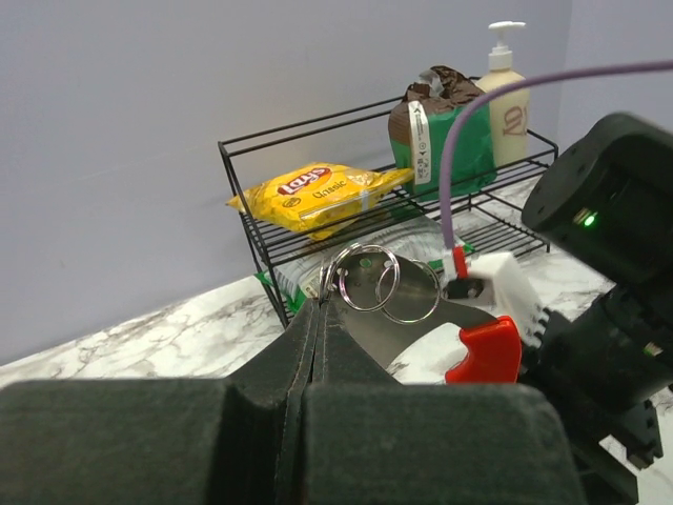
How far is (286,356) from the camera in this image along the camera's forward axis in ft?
0.305

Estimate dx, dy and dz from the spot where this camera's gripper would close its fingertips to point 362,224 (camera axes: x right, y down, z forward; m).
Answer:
(0.036, -0.061, 0.377)

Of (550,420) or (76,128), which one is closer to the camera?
(550,420)

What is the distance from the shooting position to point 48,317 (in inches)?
24.71

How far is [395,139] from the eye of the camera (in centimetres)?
53.4

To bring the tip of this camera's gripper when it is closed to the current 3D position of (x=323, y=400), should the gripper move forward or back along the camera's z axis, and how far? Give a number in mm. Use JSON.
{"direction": "back", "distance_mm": 116}

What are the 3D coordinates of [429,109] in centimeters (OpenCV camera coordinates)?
(10.6, -17.3, 48.2)

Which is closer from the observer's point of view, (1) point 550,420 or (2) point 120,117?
(1) point 550,420

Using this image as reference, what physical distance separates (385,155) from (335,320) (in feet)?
2.130

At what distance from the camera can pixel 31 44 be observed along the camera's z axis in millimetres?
482

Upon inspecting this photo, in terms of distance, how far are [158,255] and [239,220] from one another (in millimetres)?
139

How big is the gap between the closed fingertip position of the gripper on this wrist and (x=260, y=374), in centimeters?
6.8

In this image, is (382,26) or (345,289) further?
(382,26)

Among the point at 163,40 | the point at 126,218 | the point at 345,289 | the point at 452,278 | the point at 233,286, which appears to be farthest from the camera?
the point at 233,286

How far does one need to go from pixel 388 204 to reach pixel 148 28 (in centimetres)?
38.0

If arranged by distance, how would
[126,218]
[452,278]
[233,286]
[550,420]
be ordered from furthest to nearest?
[233,286], [126,218], [452,278], [550,420]

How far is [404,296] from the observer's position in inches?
5.57

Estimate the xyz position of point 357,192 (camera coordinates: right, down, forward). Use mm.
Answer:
(21, -78, 494)

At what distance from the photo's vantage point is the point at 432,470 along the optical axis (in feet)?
0.098

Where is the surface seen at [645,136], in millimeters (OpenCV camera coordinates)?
(134, -53, 178)

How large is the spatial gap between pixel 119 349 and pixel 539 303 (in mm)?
583

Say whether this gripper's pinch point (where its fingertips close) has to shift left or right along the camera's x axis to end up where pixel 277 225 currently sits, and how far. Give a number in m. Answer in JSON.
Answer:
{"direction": "left", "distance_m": 0.077}

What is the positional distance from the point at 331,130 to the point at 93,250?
412mm

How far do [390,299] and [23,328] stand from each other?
0.696 metres

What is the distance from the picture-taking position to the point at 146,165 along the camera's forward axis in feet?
1.935

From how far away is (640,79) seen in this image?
2.317 ft

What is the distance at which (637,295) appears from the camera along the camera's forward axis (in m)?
0.210
